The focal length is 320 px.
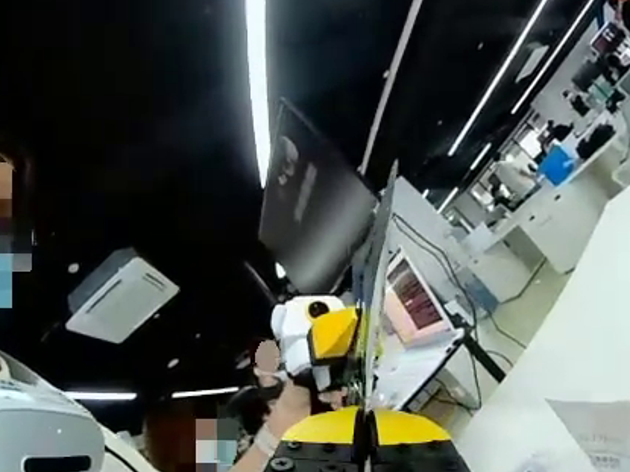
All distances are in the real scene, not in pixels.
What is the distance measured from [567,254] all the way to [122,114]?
3686mm

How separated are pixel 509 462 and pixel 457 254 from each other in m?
3.794

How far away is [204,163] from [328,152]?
2.177 m

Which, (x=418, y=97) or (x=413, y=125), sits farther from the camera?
(x=413, y=125)

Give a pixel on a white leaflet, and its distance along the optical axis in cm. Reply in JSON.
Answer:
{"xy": [615, 443], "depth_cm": 7.1}

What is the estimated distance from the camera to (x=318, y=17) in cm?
207.7

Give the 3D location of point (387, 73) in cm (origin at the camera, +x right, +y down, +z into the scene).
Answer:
(66.7, -165.6, 289.2)

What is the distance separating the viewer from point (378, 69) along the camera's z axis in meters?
2.838

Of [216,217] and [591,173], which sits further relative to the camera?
[216,217]

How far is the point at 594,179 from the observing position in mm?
1878

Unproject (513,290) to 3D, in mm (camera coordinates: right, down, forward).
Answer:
(2266, 600, 3140)

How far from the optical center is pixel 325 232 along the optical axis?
0.788 meters

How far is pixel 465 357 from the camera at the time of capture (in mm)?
1907

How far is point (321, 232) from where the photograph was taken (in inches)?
31.83

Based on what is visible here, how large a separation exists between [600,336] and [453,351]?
0.329 metres

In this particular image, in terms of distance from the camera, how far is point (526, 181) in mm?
3553

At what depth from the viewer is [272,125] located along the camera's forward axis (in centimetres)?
232.4

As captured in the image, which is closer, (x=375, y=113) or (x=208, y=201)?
(x=208, y=201)
